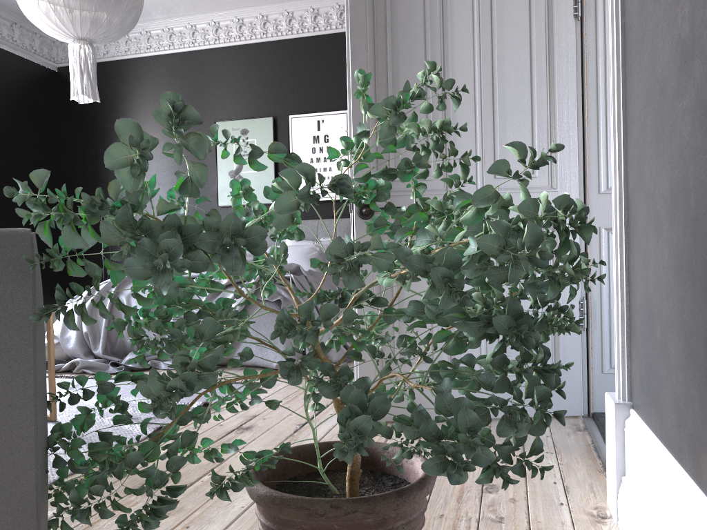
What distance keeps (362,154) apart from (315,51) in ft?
22.2

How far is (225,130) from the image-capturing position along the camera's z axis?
40.3 inches

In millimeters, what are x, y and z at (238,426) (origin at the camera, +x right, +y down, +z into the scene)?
(-538, 701, 2867)

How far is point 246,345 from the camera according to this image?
4513mm

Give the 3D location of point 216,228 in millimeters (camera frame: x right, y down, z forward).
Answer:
(-171, -61, 764)

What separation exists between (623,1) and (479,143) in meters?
1.18

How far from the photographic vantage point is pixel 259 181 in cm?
754

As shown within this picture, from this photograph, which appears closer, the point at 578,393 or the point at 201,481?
the point at 201,481

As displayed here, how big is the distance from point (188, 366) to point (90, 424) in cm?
42

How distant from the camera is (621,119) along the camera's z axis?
1.70 meters

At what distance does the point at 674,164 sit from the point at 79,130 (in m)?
8.41

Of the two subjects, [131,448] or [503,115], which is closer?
[131,448]

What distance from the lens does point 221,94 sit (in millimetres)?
7692

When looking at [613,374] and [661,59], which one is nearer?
[661,59]

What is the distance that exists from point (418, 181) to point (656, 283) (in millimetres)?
1597

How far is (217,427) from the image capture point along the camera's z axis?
9.38ft

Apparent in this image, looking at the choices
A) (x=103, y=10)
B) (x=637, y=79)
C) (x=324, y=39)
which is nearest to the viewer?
(x=637, y=79)

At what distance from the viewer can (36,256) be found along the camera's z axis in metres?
0.79

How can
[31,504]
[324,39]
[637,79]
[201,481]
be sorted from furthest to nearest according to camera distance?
1. [324,39]
2. [201,481]
3. [637,79]
4. [31,504]

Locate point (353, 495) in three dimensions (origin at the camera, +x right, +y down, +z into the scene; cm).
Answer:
(0, 42, 119)

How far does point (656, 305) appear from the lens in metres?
1.38

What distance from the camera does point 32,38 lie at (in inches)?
306

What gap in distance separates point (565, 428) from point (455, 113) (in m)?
1.51
